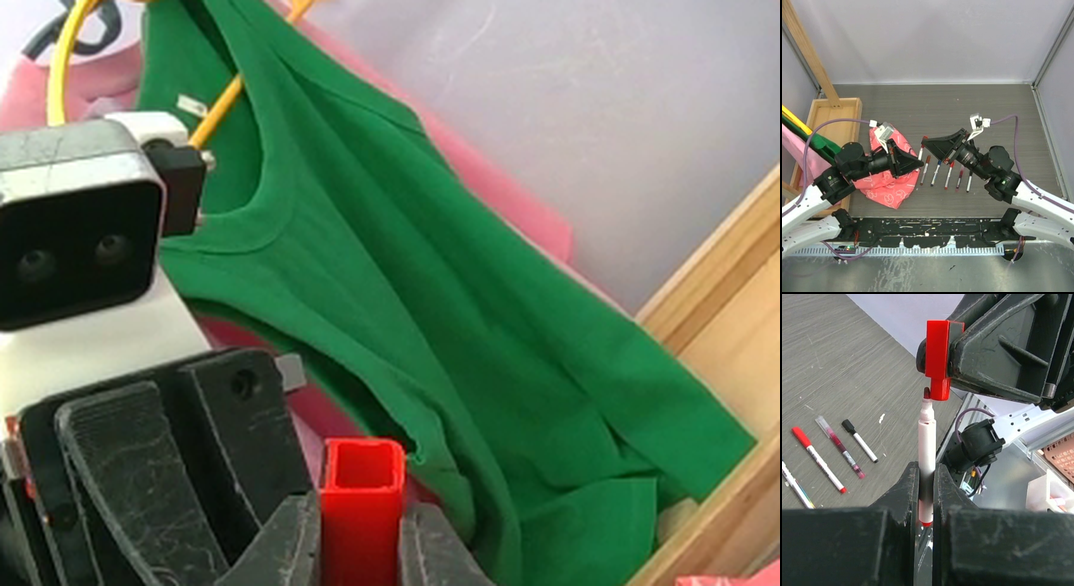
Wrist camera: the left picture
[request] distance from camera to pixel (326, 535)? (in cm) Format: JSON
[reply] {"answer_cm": 12.8}
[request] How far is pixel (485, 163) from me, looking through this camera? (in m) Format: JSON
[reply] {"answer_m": 0.721}
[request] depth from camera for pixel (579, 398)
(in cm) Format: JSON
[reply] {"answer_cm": 63.7}
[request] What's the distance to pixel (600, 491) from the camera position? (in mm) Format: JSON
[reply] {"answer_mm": 624}
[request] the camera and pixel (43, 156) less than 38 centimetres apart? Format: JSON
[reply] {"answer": true}
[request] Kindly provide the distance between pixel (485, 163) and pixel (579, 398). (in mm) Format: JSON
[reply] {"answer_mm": 197}
